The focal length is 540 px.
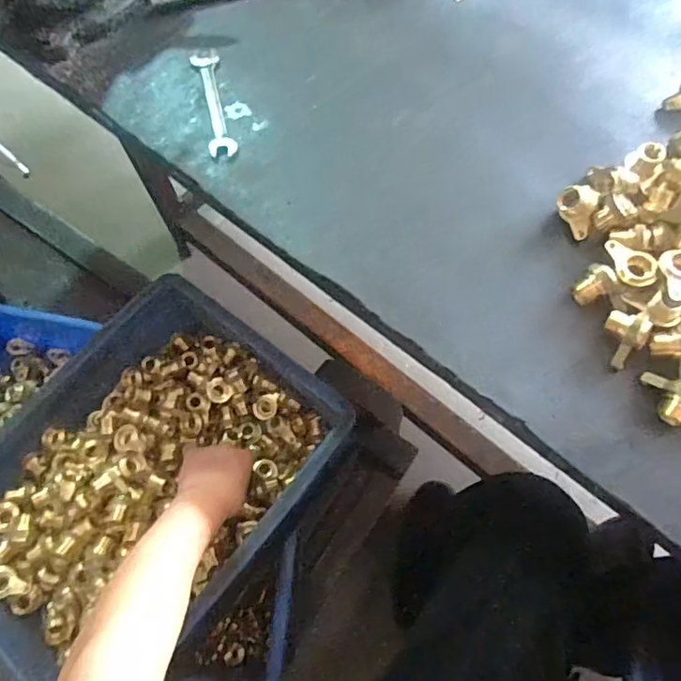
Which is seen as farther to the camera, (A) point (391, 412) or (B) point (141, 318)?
(A) point (391, 412)

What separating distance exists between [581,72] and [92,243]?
0.86 meters

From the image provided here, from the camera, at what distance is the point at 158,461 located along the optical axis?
2.097 ft

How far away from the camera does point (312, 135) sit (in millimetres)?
528

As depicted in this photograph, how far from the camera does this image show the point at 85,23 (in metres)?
0.59

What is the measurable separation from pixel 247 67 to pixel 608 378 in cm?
46.2

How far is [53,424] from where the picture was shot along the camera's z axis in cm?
64.0

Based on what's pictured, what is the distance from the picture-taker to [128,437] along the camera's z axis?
0.63 m

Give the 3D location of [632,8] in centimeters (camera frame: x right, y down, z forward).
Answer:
(32.5, -36.9, 60.5)

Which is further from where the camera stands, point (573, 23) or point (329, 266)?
point (573, 23)

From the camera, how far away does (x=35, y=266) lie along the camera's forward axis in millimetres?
1010

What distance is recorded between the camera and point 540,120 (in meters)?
0.55

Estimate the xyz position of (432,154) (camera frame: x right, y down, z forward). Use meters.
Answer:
(0.090, -0.181, 0.530)

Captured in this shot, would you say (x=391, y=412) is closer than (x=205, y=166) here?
No

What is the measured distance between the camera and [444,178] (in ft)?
1.71

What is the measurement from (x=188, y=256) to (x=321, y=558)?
0.73 metres

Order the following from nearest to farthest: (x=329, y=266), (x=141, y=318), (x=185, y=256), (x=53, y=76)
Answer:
(x=329, y=266), (x=53, y=76), (x=141, y=318), (x=185, y=256)

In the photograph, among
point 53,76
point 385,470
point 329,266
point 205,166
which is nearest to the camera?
point 329,266

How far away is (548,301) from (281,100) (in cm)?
32.7

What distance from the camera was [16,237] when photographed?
1.01 metres

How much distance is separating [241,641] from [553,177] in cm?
67.9

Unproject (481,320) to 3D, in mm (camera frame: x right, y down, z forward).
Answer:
(117, -17, 451)

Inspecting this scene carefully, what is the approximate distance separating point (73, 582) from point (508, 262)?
1.788ft
